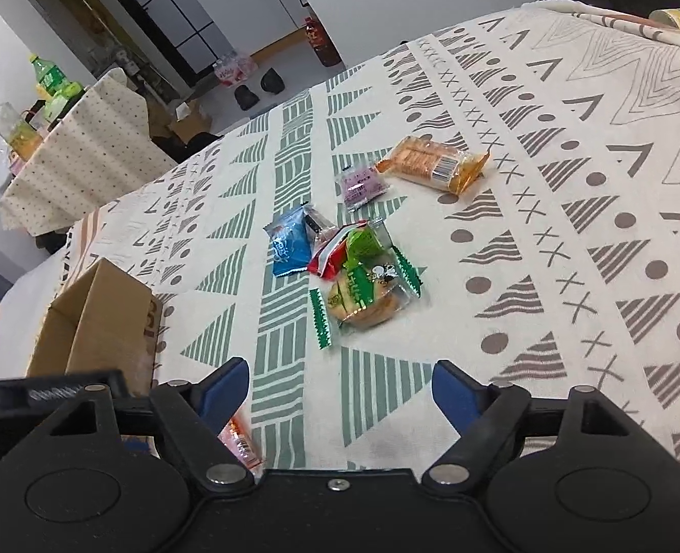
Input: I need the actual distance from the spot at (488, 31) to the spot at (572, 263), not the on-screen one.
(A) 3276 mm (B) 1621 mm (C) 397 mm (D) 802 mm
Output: C
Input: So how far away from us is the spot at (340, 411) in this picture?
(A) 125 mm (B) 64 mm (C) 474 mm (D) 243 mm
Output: D
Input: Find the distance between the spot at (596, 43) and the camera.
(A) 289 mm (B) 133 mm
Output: A
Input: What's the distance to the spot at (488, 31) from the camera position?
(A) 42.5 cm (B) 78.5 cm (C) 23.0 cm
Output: A
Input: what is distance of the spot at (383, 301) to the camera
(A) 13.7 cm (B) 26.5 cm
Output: B
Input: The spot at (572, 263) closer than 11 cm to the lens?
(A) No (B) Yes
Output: A
